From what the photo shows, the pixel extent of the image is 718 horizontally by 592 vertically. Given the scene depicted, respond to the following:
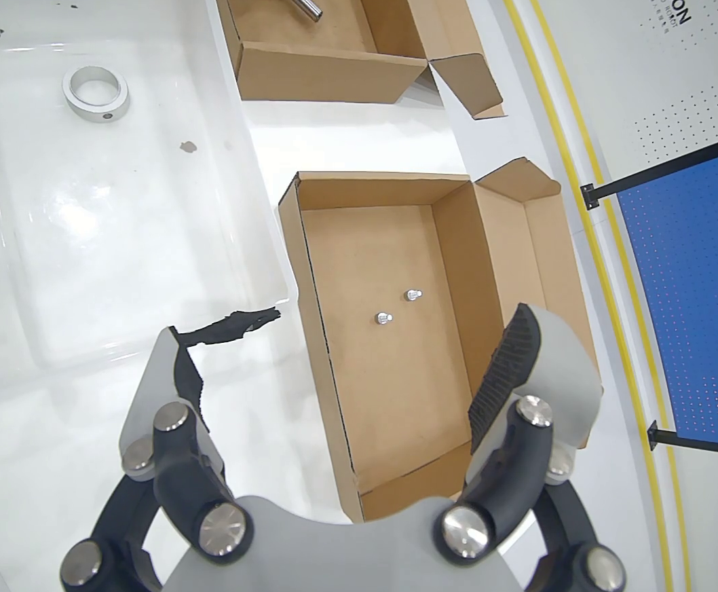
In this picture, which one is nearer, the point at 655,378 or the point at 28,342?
the point at 28,342

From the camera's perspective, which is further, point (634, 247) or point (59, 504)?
point (634, 247)

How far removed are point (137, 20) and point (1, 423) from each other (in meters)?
0.34

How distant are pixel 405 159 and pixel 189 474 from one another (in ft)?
1.38

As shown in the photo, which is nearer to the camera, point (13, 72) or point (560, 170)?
point (13, 72)

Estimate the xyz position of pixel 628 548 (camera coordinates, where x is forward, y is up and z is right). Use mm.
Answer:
(1751, -1455, 1548)

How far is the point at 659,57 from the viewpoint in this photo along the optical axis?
1350 mm

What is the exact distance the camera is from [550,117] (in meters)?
1.72

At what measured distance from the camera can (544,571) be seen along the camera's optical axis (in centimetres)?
6.7

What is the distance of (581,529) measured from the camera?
69mm

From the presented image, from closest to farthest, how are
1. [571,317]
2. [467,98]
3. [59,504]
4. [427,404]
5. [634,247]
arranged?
[59,504], [427,404], [467,98], [571,317], [634,247]

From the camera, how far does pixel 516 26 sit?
162.5 cm

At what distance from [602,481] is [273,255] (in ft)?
7.20

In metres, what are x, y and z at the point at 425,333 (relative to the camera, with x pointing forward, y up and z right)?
(0.402, -0.048, 0.080)

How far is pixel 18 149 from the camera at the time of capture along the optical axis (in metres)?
0.23

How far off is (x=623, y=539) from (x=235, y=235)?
8.435 ft

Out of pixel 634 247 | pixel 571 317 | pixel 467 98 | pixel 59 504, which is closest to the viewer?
pixel 59 504

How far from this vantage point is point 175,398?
0.09 m

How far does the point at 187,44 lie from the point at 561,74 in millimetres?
2231

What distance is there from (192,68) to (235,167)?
0.409 feet

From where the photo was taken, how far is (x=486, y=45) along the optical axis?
4.869 feet

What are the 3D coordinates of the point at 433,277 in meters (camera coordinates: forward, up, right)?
(0.418, 0.021, 0.095)

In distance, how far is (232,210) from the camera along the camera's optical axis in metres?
0.31
